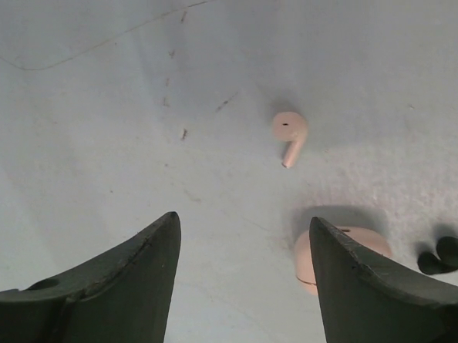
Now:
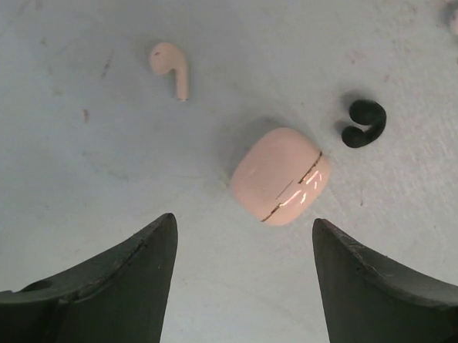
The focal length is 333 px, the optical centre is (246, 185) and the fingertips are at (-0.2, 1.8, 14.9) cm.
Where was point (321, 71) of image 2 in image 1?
[430, 196]
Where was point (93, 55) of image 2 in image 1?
[217, 88]
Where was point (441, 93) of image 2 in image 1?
out of view
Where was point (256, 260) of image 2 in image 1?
[282, 310]
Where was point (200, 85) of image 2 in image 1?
[307, 158]
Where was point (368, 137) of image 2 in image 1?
[442, 269]
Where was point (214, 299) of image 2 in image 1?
[230, 321]
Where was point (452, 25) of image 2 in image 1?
out of view
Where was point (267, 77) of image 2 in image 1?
[377, 179]
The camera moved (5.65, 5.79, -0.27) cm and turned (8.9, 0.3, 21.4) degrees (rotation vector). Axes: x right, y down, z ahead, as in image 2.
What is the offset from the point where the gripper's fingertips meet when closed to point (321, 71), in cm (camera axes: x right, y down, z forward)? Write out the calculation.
Match in image 1: (430, 196)
Lens distortion: small
Without the rotation = (430, 196) rotated by (-8.9, -0.3, -21.4) degrees = (429, 179)
Parallax in x = 429 − 321 = 108 px
Pixels from centre = 429 − 246 = 183 px
Depth = (focal length × move right − pixels from centre × move ahead) ÷ parallax = (333 × 5.65 − 183 × (-0.27)) ÷ 108 = (1881.45 − (-49.41)) ÷ 108 = 1930.86 ÷ 108 = 17.9 cm
Right of the camera = (x − centre x) × depth ÷ focal length = (321 − 246) × 17.9 ÷ 333 = 4.0 cm
Down from the camera = (y − centre y) × depth ÷ focal length = (71 − 185) × 17.9 ÷ 333 = -6.1 cm
From the fingertips = (right, down, depth) − fingertips = (4.0, -6.1, 17.9) − (-0.2, 1.8, 14.9) = (4.2, -7.9, 3.0) cm
Between the fingers? no
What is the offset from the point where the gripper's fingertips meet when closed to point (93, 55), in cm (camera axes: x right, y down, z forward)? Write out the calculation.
Match in image 1: (217, 88)
Lens distortion: small
Without the rotation = (217, 88) rotated by (-8.9, -0.3, -21.4) degrees = (193, 158)
Parallax in y = 158 − 55 = 103 px
Pixels from centre = 158 − 185 = -27 px
Depth = (focal length × move down − pixels from centre × move ahead) ÷ parallax = (333 × 5.79 − (-27) × (-0.27)) ÷ 103 = (1928.07 − 7.29) ÷ 103 = 1920.78 ÷ 103 = 18.6 cm
Right of the camera ≈ -8.7 cm
Down from the camera ≈ -7.3 cm
From the fingertips = (right, down, depth) − fingertips = (-8.7, -7.3, 18.6) − (-0.2, 1.8, 14.9) = (-8.5, -9.1, 3.7) cm
Between the fingers? no
